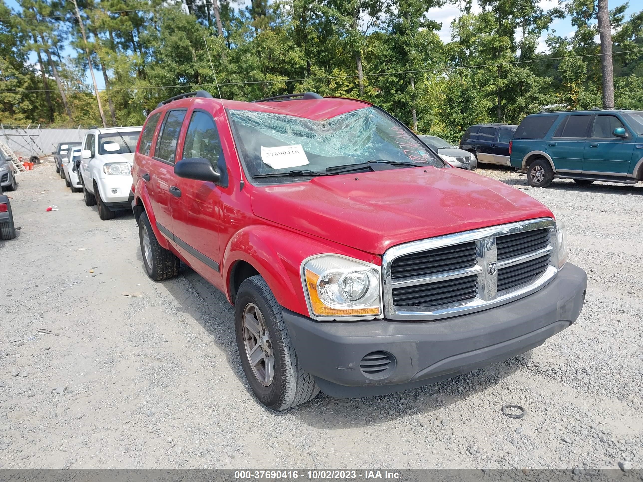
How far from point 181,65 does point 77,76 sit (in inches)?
1120

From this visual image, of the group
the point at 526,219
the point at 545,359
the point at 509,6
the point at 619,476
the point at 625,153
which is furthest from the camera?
the point at 509,6

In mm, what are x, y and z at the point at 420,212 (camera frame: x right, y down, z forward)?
(546, -156, 2553)

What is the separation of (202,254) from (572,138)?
10922 millimetres

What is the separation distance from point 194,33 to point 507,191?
111 ft

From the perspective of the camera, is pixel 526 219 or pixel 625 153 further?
pixel 625 153

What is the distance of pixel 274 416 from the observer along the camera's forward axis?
9.63 feet

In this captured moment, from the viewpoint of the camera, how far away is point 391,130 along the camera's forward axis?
13.2 feet

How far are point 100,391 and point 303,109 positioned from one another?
272 centimetres

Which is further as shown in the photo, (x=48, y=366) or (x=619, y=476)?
(x=48, y=366)

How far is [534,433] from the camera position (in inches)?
104

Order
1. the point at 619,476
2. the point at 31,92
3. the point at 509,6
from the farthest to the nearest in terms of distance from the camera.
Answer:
the point at 31,92, the point at 509,6, the point at 619,476

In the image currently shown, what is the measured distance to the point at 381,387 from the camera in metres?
2.48

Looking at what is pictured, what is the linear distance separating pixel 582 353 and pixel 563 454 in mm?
1215

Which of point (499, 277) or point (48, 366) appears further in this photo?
point (48, 366)

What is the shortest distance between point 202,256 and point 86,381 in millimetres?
1263

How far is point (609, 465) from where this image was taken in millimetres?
2357

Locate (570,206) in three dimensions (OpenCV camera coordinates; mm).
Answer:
(4890, -668, 9094)

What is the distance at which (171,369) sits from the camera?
3.58 meters

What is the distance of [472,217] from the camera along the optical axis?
8.34 feet

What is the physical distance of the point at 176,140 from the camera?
14.3 ft

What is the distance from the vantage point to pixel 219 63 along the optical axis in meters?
29.8

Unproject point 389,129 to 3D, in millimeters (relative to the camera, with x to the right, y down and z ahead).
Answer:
(592, -966, 4023)
